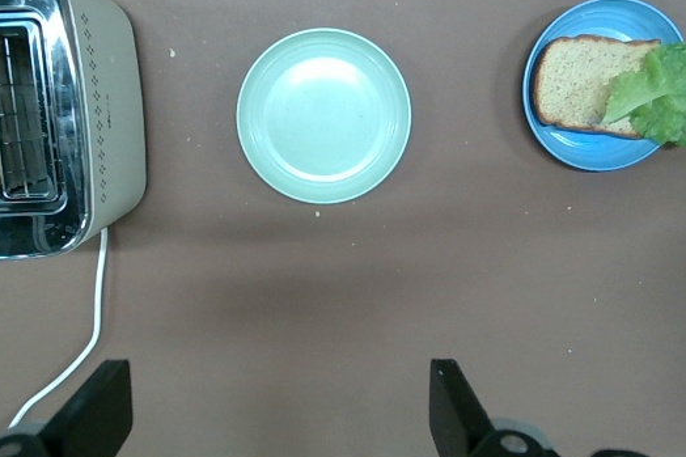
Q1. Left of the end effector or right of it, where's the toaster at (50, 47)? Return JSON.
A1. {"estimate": "left"}

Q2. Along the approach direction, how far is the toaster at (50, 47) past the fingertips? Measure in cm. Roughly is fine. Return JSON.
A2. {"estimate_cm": 25}

